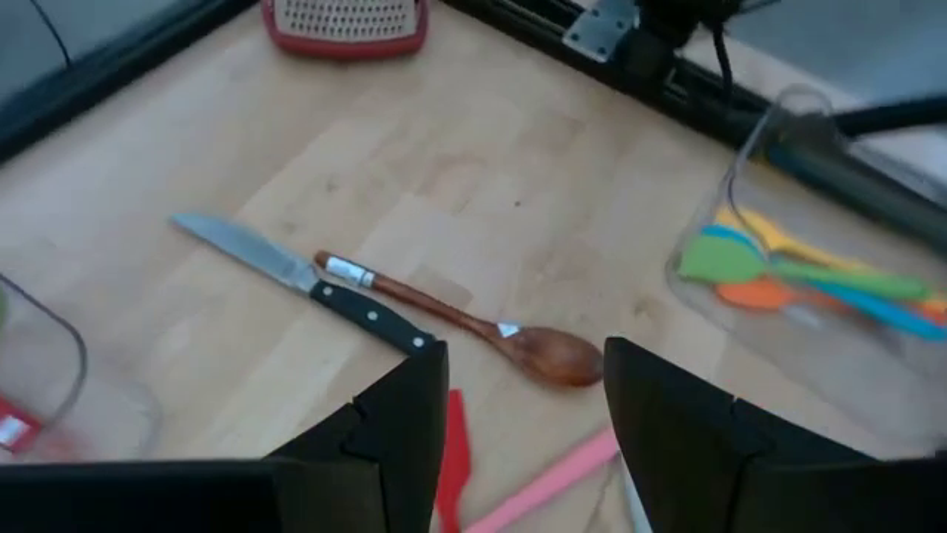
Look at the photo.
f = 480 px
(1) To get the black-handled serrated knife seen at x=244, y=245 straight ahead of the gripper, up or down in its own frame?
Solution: down
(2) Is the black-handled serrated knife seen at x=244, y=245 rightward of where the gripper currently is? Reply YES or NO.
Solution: NO
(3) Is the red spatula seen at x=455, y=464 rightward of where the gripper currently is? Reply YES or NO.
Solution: NO
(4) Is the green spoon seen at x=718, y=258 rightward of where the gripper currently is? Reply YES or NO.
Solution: YES
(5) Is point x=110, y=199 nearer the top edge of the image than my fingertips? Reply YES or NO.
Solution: YES
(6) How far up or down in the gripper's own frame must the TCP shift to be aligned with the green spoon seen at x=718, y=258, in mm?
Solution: down by 68 mm
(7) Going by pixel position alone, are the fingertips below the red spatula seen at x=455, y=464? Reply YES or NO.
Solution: NO
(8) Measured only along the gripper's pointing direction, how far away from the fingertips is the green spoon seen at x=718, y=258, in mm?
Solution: 276 mm
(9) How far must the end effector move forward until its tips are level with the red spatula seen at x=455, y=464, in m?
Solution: 0.143 m
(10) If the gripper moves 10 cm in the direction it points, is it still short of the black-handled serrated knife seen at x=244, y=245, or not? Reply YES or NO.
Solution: YES
